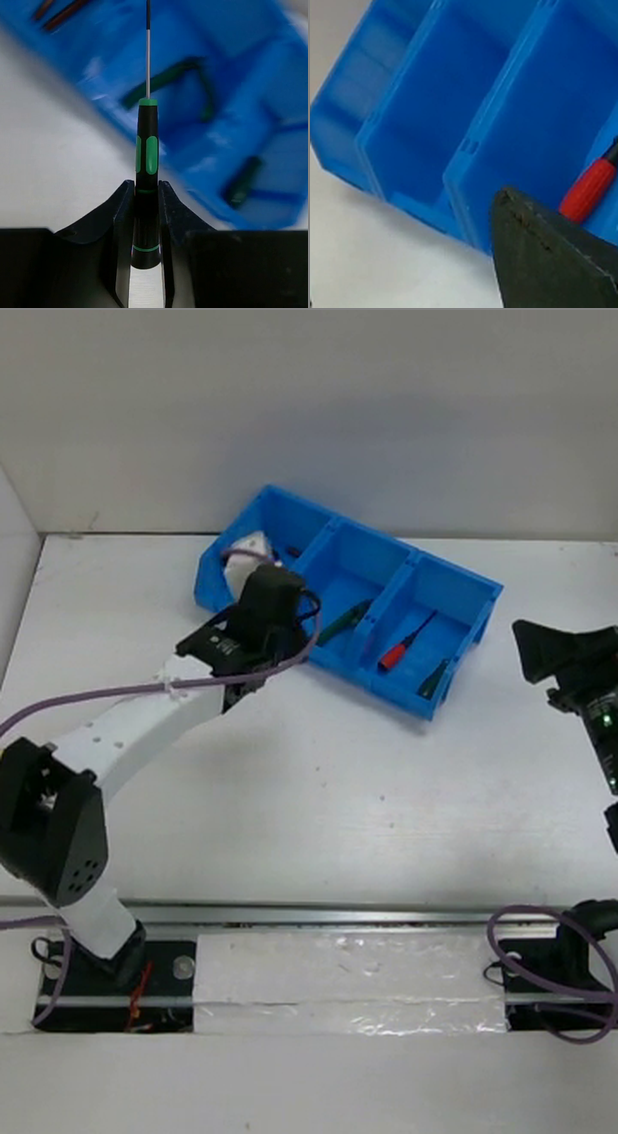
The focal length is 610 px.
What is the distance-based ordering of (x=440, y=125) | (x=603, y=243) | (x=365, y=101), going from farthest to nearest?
(x=365, y=101)
(x=440, y=125)
(x=603, y=243)

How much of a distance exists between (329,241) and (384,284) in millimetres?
140

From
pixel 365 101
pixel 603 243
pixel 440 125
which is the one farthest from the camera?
pixel 365 101

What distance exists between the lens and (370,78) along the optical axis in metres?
0.728

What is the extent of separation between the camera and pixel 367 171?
0.598 m

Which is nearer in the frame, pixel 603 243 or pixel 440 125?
pixel 603 243

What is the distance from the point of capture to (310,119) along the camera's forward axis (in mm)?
695

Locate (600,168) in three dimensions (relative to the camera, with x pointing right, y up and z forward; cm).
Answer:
(10.3, -1.1, 49.4)

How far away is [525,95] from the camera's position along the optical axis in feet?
1.573

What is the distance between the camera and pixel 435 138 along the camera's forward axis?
61.9 cm

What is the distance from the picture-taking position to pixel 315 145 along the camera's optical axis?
2.319 feet

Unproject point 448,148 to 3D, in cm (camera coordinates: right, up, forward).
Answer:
(-1.8, 0.6, 63.0)

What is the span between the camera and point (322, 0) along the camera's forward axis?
0.755 meters

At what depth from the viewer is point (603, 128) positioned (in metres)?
0.531

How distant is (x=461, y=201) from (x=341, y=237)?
31.3 cm

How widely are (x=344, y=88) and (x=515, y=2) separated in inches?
9.70

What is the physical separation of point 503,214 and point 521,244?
1.6cm

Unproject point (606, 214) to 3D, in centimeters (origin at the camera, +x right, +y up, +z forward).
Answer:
(10.6, -4.5, 49.0)

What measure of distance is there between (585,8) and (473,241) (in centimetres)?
20.4

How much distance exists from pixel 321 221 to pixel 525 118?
0.395 metres

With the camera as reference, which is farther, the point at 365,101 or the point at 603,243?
the point at 365,101

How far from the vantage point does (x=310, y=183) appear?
850mm
